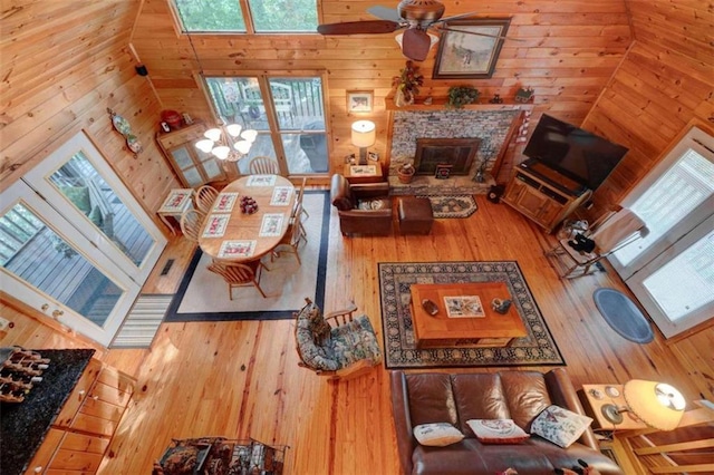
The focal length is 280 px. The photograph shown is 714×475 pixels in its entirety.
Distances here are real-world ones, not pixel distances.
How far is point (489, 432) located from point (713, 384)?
2.85 m

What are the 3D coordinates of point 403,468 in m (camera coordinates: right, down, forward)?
(0.36, 1.82, 2.21)

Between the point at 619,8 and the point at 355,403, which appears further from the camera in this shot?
the point at 619,8

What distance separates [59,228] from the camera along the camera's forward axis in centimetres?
296

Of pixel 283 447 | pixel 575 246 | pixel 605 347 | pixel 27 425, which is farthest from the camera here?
pixel 575 246

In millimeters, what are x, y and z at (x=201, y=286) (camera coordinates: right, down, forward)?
(-2264, 706, 4098)

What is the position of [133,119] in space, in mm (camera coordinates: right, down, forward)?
(-3195, -1681, 4023)

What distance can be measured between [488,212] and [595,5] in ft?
9.79

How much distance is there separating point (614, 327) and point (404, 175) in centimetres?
362

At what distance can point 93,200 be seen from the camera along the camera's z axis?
11.5 ft

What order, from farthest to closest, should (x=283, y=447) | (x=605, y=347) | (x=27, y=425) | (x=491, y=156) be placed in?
1. (x=491, y=156)
2. (x=605, y=347)
3. (x=283, y=447)
4. (x=27, y=425)

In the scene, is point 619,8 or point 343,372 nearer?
point 343,372

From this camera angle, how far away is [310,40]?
390cm

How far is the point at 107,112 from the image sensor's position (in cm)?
360

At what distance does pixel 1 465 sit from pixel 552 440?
3.96 metres

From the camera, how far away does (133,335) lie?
11.7ft

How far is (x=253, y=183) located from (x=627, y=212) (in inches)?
204

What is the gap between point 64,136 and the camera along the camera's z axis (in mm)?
3008

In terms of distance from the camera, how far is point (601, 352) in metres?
3.40

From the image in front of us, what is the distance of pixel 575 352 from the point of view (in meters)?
3.41

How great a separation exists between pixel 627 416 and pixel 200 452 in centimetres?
372

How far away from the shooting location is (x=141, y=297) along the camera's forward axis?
13.0 ft

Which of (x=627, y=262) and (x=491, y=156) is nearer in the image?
(x=627, y=262)
